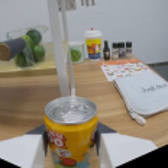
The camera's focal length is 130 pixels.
Q1. distance from camera to the unopened yellow juice can near (71, 134)?
A1. roughly 9.2 cm

Q2. I need the actual distance from the unopened yellow juice can near (71, 134) to the wooden table near (37, 97), not the on-screen one.
A2. roughly 31.2 cm

Q3. What distance separates pixel (109, 122) from pixel (106, 45)?
A3. roughly 42.5 cm

Q4. Need depth of the wooden table near (37, 97) from the camera.
A4. roughly 37.3 cm

Q5. What distance is there between pixel (106, 39) and pixel (128, 146)?
A5. roughly 201.8 cm

